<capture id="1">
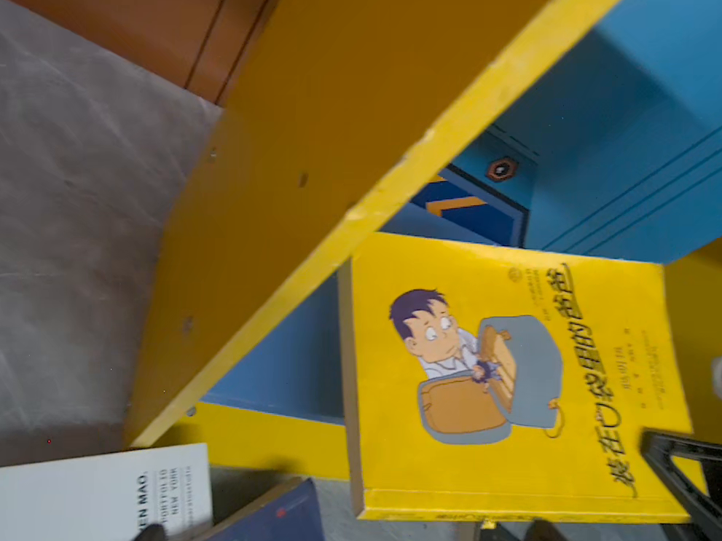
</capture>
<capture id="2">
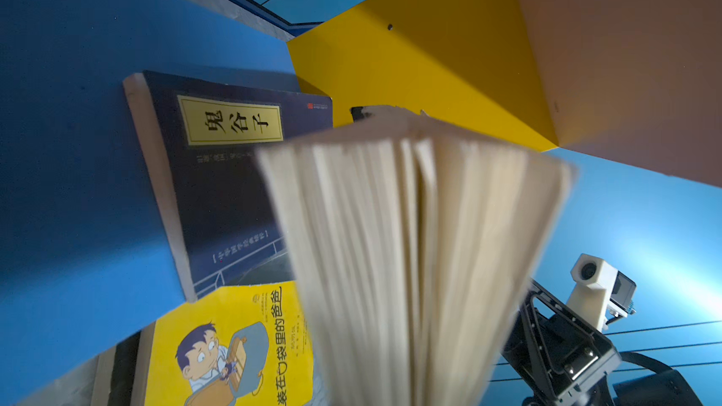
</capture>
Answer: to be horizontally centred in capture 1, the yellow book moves left.
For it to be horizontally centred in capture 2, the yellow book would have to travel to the right.
